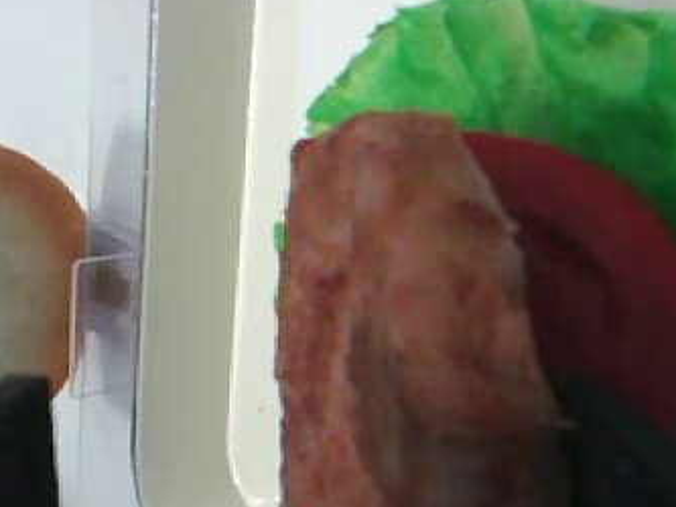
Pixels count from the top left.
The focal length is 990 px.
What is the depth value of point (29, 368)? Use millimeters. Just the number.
290

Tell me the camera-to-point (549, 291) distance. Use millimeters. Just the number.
149

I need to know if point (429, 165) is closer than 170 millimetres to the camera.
yes

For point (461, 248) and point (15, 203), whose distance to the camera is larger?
point (15, 203)

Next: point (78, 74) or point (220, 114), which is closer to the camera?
point (220, 114)

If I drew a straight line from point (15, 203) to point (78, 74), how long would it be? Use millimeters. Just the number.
57

